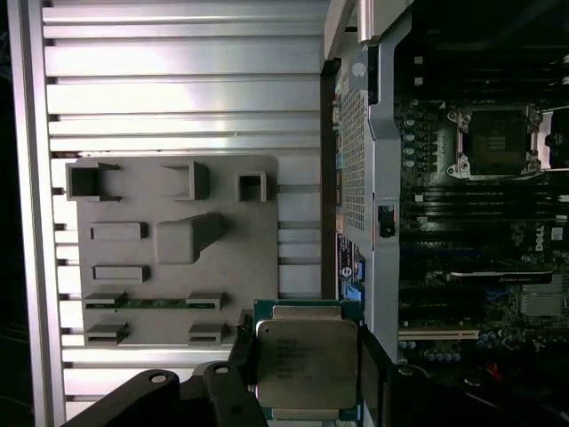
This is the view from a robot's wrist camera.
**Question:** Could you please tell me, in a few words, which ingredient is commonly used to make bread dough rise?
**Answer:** Yeast

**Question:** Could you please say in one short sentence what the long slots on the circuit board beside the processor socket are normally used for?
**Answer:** They are normally used to hold memory modules.

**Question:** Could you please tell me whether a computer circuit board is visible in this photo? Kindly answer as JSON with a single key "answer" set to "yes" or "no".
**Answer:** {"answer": "yes"}

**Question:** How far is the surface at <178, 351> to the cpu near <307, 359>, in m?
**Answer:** 0.293 m

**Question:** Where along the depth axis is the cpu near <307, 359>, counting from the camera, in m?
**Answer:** 0.145 m

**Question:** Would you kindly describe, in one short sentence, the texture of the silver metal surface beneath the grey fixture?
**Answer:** It has straight parallel grooves running across it.

